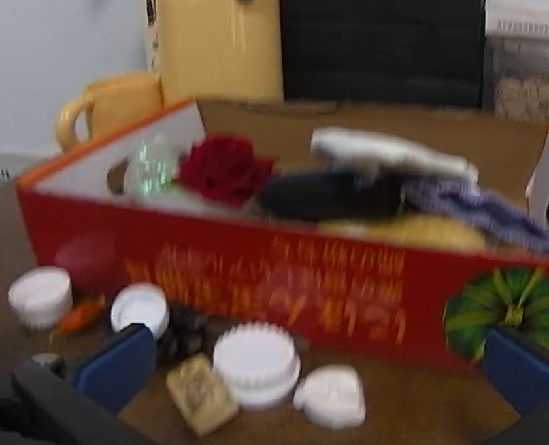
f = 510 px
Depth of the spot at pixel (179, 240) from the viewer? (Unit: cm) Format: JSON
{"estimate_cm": 24.8}

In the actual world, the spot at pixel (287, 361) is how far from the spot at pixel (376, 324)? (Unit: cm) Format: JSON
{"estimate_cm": 4.4}

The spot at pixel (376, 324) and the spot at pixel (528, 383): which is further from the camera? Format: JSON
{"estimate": "spot at pixel (376, 324)"}

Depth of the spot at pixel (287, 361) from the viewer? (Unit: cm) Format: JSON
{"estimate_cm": 22.4}

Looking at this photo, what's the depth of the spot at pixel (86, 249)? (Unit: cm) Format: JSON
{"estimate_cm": 28.4}

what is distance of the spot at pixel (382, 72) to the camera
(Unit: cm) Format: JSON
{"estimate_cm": 57.8}

